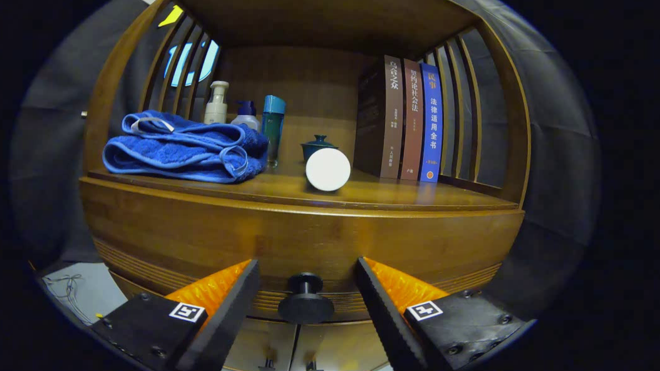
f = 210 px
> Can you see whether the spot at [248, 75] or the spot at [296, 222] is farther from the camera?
the spot at [248, 75]
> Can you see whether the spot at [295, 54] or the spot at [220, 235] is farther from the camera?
the spot at [295, 54]
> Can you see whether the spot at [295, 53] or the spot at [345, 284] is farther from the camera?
the spot at [295, 53]
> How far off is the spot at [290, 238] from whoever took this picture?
13.0 centimeters
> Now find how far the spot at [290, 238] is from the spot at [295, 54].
51.4 centimeters
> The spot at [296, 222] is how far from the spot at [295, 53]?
50.7 centimeters
